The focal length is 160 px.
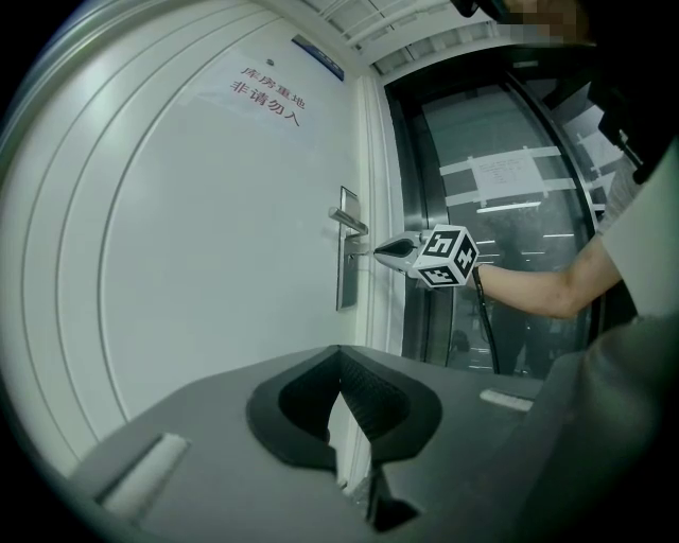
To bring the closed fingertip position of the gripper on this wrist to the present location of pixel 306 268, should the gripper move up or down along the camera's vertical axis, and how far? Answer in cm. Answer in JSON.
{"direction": "up", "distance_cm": 5.2}

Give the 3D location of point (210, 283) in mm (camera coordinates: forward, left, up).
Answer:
(189, 180, -22)

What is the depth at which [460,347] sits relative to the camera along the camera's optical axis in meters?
0.57

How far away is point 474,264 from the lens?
0.22 m

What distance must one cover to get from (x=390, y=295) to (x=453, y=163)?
761 millimetres

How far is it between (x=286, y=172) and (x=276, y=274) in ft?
0.67

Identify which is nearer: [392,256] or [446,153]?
[392,256]

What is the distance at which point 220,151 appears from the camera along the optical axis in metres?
0.19

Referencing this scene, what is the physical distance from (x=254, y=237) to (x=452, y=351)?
85.6 cm

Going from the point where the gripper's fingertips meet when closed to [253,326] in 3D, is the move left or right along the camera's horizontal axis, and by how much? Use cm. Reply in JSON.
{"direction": "left", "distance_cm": 14.6}

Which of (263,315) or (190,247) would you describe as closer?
(190,247)

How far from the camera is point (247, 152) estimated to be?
221 mm

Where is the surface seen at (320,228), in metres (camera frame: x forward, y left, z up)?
(0.351, 0.040, 0.089)

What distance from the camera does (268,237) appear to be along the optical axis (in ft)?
0.85

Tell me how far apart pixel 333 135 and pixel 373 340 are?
2.026ft

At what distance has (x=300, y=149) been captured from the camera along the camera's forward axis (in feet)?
1.00

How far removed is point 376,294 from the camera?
44.9cm

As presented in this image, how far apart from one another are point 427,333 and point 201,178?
867 millimetres

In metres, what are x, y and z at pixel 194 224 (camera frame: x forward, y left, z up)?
(0.172, 0.198, 0.060)

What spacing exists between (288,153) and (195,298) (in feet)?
1.03

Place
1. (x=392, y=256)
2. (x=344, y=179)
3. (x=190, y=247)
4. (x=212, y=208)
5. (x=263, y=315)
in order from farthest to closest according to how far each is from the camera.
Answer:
1. (x=344, y=179)
2. (x=392, y=256)
3. (x=263, y=315)
4. (x=212, y=208)
5. (x=190, y=247)

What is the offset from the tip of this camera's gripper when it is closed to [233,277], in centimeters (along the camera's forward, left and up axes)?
(10.5, 16.6, 3.9)

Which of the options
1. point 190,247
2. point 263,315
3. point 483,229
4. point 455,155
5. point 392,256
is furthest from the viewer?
point 455,155

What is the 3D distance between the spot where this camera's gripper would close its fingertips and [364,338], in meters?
0.35

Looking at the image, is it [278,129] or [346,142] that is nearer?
[278,129]

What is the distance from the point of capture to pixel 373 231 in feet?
1.51

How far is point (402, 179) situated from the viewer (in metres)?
0.68
